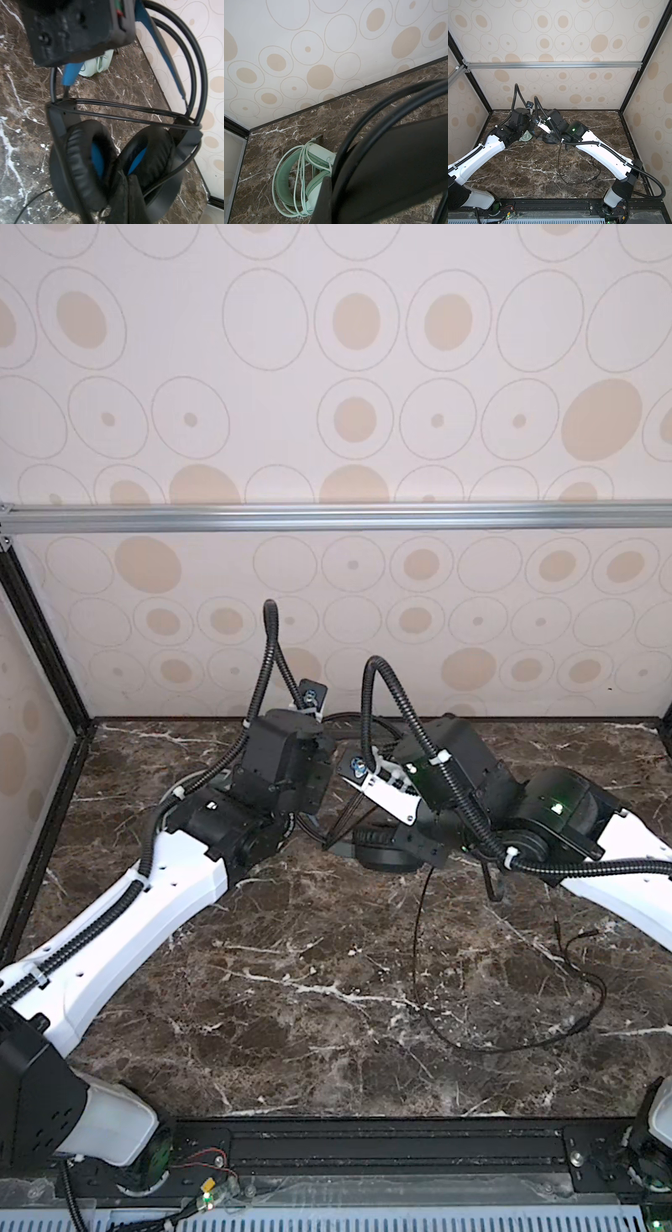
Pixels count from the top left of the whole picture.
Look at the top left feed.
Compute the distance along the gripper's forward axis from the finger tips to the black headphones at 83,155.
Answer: 33 millimeters.
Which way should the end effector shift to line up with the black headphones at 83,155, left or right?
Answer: Left.
